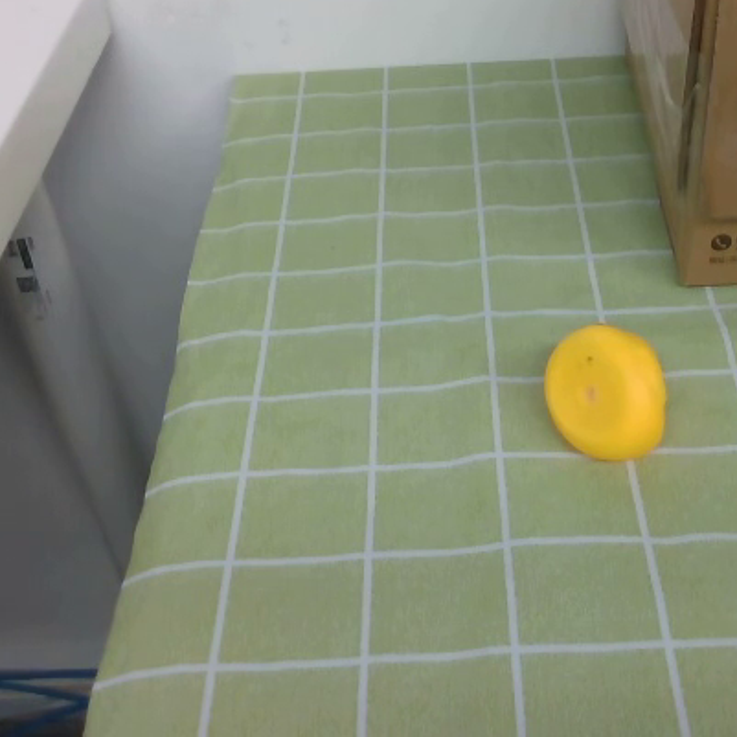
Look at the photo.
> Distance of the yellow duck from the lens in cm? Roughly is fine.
About 37 centimetres.
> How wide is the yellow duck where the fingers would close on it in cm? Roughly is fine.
About 4 centimetres.
